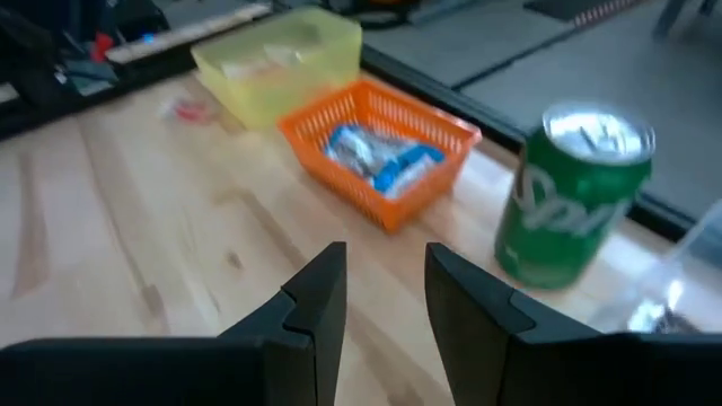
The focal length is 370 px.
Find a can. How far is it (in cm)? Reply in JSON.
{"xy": [584, 168], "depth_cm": 18.5}
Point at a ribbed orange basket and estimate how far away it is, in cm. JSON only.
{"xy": [369, 105], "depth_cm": 38.8}
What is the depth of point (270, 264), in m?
0.30
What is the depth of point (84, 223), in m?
0.35
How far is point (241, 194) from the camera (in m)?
0.36
